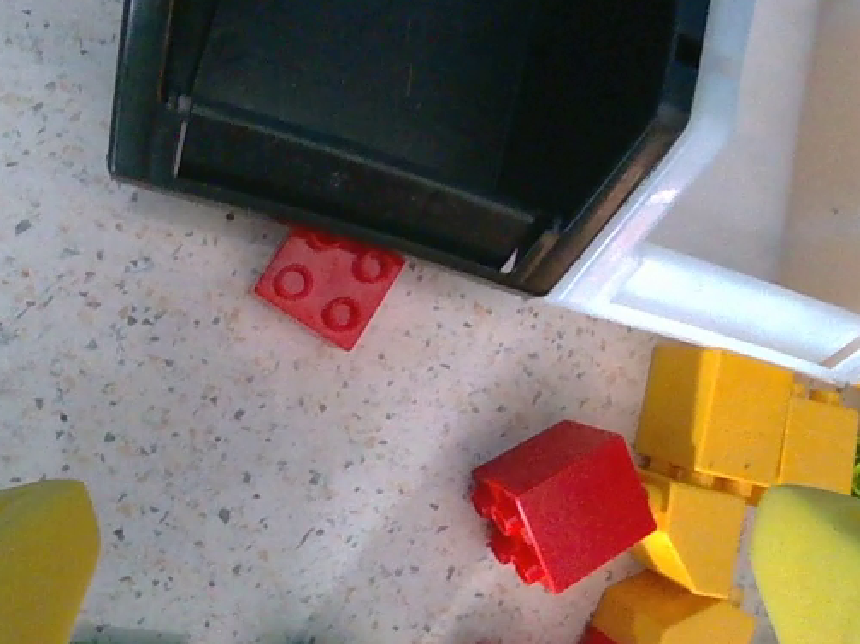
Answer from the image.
[request] The flat red lego at (330, 287) closer than 50 millimetres to the fingertips?
A: Yes
B: No
[reply] B
[request] Going 70 millimetres along the direction the fingers point: short of the black bin at (412, 36) still?
A: Yes
B: No
[reply] A
[request] The red cube lego at (566, 503): still ahead of the fingertips after they advance 40 millimetres in the direction they face?
A: No
B: Yes
[reply] B
[request] Along the hand's up/down axis, how far is the black bin at (412, 36) from the gripper's pointing line?
A: 44 millimetres down
B: 44 millimetres up
[reply] B
[request] Does the end effector need a leftward or rightward shift to align with the red cube lego at (566, 503)?
A: right
B: left
[reply] A
